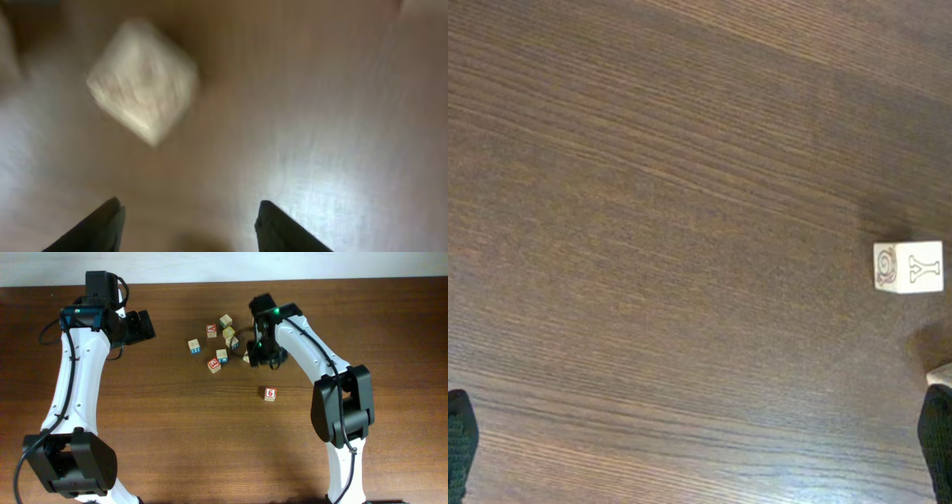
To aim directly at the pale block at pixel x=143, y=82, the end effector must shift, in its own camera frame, up.
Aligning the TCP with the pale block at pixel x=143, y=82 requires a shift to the left.
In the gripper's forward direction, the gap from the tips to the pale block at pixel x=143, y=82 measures 2.5 centimetres.
